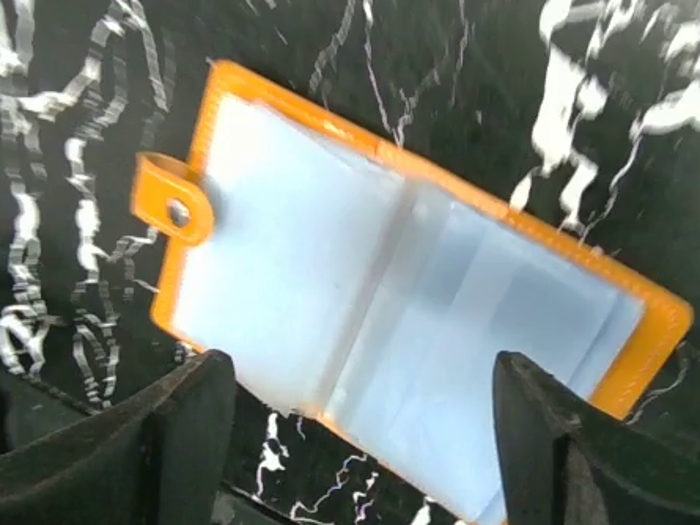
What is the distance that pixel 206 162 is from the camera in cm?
22.3

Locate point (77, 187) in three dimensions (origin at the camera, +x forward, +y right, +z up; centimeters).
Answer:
(27.0, -10.4, 2.8)

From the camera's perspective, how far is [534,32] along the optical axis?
0.587 ft

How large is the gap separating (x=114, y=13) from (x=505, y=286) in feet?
0.53

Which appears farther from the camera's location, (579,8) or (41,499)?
(579,8)

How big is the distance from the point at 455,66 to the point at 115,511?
14.7 centimetres

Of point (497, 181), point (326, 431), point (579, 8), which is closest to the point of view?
point (579, 8)

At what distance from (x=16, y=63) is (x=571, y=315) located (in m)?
0.22

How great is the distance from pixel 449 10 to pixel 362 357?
0.356 ft

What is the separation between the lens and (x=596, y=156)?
0.591ft

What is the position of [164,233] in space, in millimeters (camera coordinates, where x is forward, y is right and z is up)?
(256, -68, 10)

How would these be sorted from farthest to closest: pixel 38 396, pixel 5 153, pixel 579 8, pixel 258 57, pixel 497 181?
pixel 38 396 > pixel 5 153 > pixel 258 57 > pixel 497 181 > pixel 579 8

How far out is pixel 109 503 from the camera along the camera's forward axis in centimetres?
8.7

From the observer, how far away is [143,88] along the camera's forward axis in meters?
0.24

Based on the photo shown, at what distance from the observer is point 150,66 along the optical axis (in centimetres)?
23.8

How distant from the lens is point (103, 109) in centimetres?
25.3

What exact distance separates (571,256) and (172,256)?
14.0 centimetres

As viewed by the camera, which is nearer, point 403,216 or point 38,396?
point 403,216

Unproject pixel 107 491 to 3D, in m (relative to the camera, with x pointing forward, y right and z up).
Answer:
(0.087, -0.030, -0.029)

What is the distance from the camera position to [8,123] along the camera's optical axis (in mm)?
277

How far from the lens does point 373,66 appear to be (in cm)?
20.2

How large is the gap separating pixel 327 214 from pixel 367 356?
4.8 cm
